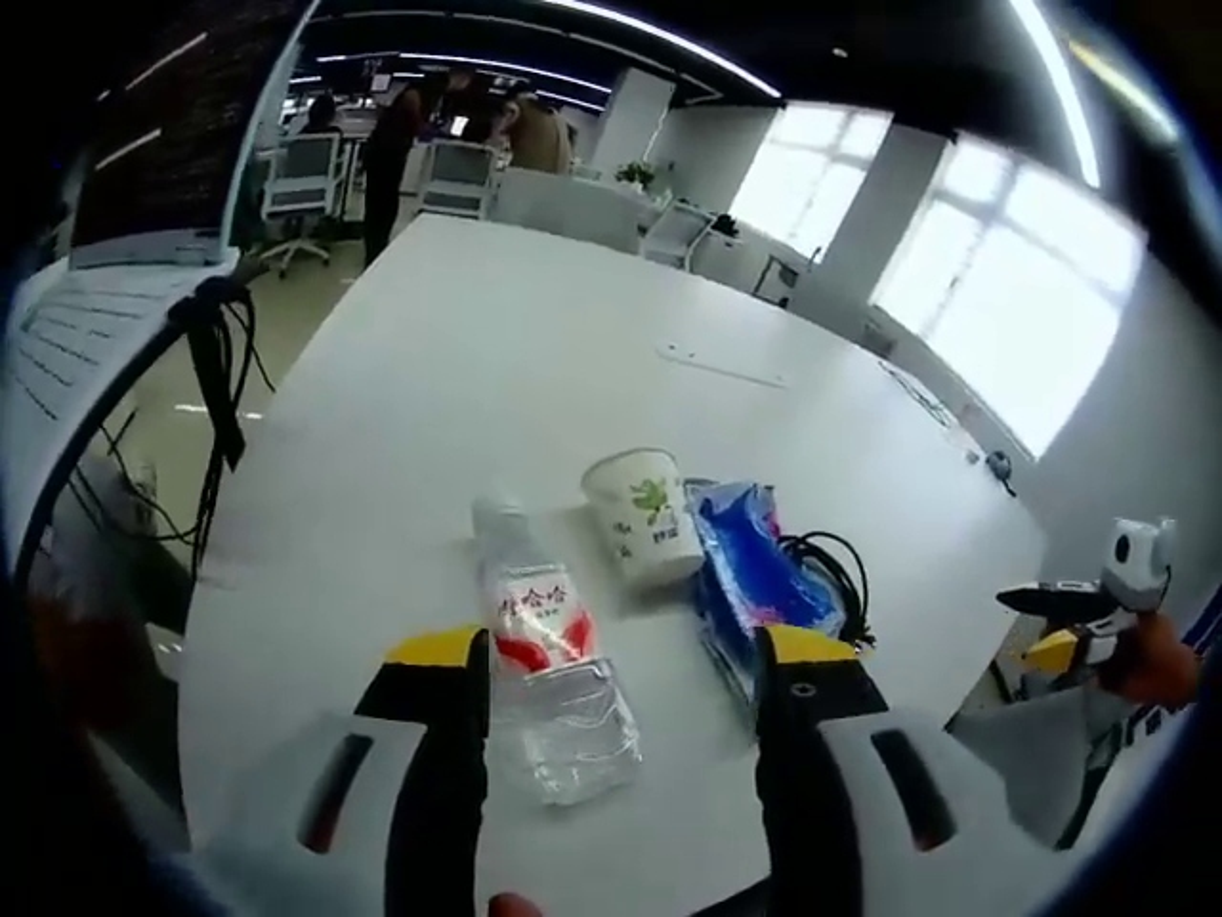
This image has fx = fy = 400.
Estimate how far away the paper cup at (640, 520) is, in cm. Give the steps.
Actual span ≈ 6.2 cm
Opposite edges: (599, 536), (689, 503)
Span in the image = √((689 - 599)² + (536 - 503)²) = 96 px
Depth = focal length · actual span / span in the image = 400 · 6.2 / 96 = 25.8 cm
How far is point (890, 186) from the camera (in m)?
2.102
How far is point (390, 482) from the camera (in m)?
0.255
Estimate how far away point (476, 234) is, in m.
0.752
